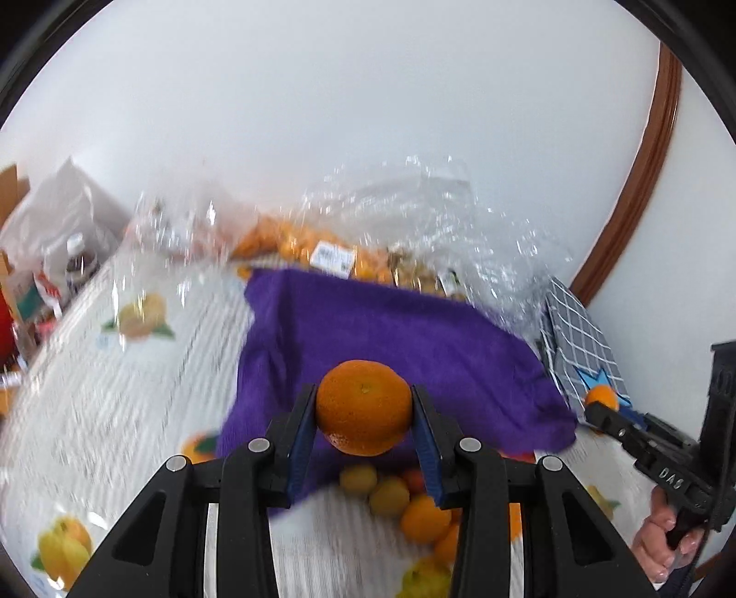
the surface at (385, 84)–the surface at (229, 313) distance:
15 inches
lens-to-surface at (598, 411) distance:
6 inches
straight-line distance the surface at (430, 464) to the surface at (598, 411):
7 inches
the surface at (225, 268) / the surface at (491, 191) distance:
18 inches
